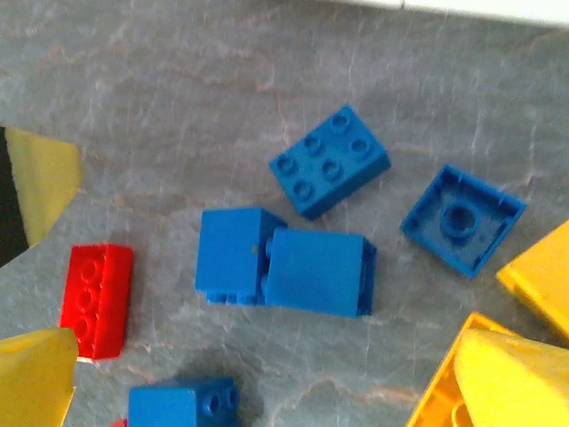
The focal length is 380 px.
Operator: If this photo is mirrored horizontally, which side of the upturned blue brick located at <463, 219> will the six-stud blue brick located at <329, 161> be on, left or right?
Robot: right
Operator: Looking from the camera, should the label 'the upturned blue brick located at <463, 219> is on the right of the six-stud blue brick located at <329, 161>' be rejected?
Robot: no
